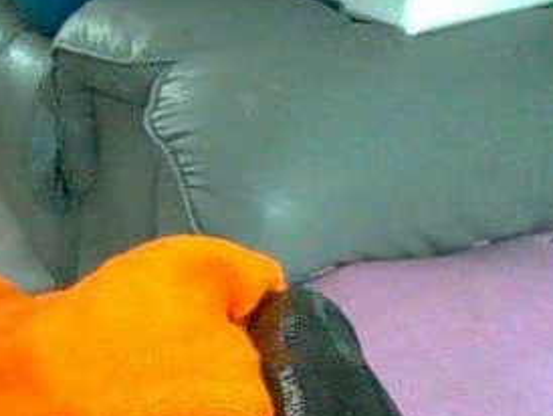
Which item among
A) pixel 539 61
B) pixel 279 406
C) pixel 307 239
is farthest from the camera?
pixel 539 61

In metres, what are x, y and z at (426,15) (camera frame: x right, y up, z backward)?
(0.142, 0.185, -0.843)

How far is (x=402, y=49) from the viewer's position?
818 millimetres

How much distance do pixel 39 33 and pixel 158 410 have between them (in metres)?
1.009

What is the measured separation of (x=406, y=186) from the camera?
740 mm

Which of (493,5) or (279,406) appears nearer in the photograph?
(279,406)

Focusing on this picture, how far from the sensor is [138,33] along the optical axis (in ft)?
2.696

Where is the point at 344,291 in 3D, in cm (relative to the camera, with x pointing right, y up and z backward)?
(5.5, -7.1, -69.6)

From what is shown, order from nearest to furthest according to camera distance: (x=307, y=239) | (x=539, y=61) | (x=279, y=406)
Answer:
(x=279, y=406), (x=307, y=239), (x=539, y=61)

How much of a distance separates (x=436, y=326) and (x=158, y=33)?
386 mm

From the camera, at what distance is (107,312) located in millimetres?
73

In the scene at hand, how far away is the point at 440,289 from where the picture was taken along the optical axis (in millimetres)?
734

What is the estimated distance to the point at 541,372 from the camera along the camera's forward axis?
0.698 meters

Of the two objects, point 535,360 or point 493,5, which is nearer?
point 535,360

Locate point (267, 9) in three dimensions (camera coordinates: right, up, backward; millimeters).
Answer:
(-12, 204, -874)

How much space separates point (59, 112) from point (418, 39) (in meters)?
0.399

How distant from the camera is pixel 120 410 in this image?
6.1cm

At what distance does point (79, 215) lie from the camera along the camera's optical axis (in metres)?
1.005

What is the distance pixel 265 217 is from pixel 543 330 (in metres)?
0.268

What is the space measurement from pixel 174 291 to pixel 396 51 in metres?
0.762

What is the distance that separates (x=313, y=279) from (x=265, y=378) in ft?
2.092

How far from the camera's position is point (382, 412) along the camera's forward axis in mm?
69

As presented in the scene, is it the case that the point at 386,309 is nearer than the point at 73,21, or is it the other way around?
the point at 386,309
